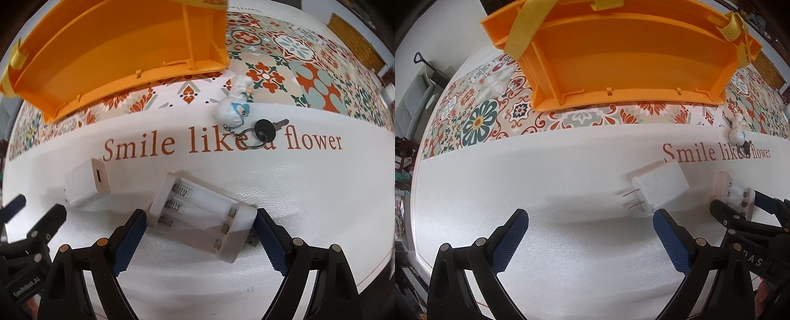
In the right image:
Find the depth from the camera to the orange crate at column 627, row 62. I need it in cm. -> 12cm.
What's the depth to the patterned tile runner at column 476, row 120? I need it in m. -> 0.20m.
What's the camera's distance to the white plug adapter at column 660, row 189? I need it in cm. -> 12cm.
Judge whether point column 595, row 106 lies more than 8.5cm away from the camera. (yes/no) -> Yes.
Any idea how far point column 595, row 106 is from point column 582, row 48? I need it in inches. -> 3in.
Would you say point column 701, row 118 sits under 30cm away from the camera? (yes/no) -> Yes.
